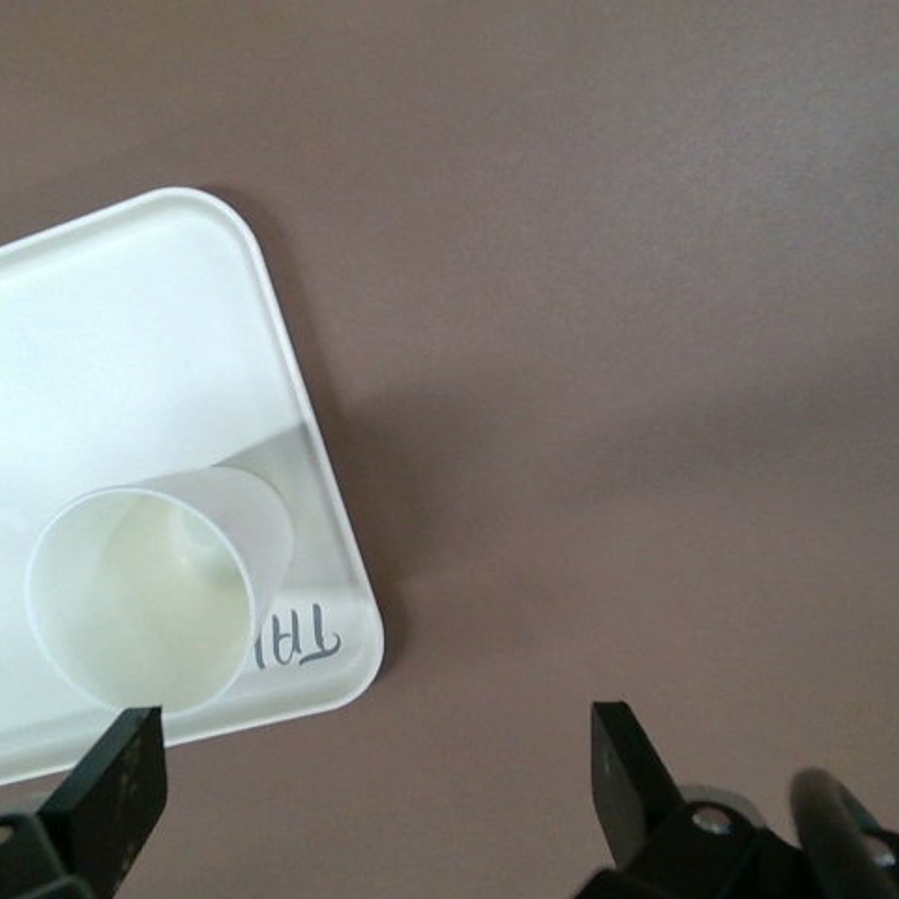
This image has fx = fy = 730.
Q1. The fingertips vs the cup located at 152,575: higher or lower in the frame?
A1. lower

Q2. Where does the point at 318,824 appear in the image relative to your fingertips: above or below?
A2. below

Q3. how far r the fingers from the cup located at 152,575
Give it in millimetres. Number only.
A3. 171

